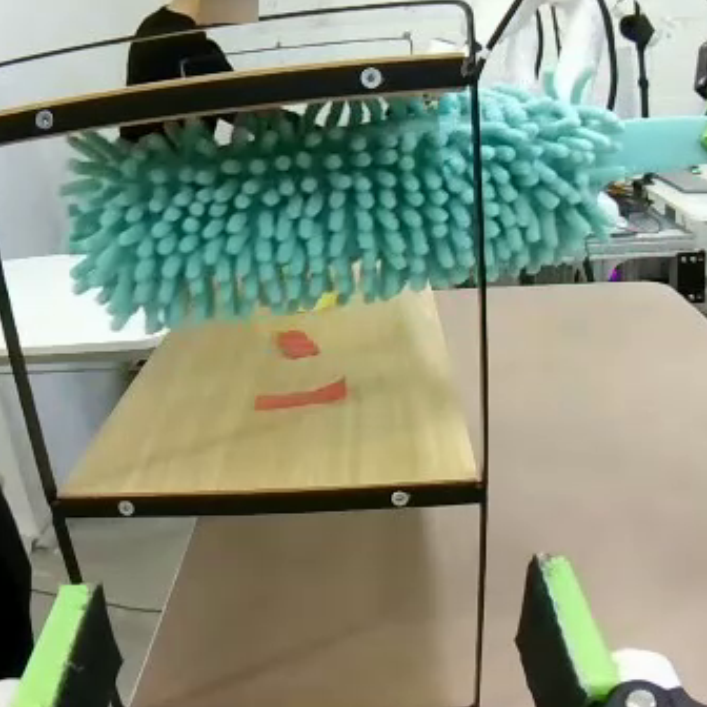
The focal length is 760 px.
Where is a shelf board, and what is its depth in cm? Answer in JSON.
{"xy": [186, 434], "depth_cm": 40.4}
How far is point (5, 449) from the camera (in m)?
1.708
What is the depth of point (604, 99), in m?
1.730
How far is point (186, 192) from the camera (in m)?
0.325
